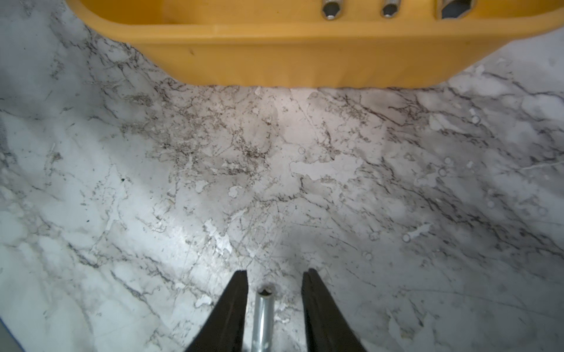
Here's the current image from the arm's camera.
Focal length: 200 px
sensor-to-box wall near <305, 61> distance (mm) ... 104
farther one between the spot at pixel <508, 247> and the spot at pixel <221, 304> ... spot at pixel <508, 247>
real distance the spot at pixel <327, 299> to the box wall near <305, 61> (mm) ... 104
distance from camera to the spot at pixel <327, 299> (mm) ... 75
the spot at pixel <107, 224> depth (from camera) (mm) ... 147
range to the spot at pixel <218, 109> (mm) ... 150
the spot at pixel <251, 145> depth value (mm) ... 144
